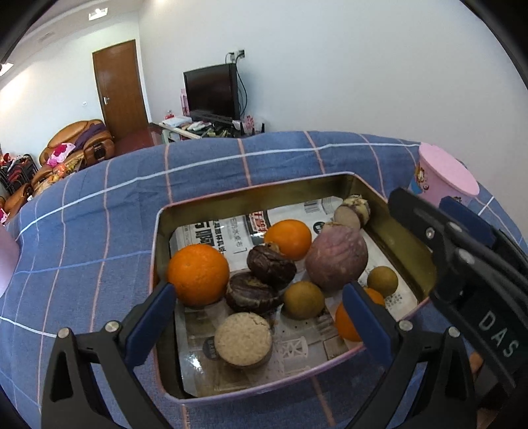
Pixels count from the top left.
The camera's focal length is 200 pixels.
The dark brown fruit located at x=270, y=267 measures 23 millimeters across.
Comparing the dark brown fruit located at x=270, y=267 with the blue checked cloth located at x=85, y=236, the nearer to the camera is the dark brown fruit.
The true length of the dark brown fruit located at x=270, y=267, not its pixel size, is 36 millimeters.
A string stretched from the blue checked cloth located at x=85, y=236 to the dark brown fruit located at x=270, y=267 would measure 235 millimeters.
